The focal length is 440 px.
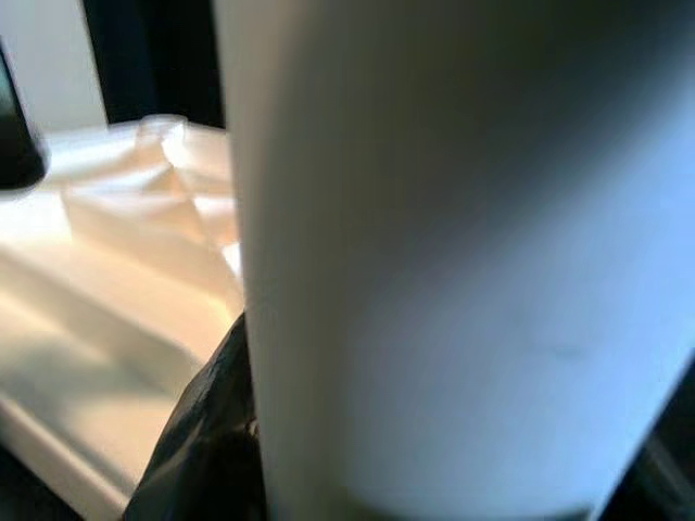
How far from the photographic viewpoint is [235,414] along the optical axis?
0.06 meters

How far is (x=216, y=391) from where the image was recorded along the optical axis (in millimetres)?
65

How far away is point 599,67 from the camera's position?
43 mm

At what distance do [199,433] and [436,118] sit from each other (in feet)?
0.17

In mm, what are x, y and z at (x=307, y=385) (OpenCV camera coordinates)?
(-5, 17, 58)

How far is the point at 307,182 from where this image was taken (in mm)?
51

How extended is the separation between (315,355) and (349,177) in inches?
0.91

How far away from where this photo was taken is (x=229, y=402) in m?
0.06

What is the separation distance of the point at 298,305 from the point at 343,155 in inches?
0.77

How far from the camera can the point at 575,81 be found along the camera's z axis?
43mm

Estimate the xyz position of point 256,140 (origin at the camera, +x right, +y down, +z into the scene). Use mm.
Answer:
(-11, -14, 52)

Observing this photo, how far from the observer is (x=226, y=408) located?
0.209 ft

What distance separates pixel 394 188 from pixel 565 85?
2.0 cm

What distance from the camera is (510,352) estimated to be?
0.05 meters

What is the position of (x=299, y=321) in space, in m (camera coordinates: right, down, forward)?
(-0.006, 0.009, 0.056)

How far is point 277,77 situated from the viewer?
0.05 metres

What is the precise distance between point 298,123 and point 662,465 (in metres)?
0.07
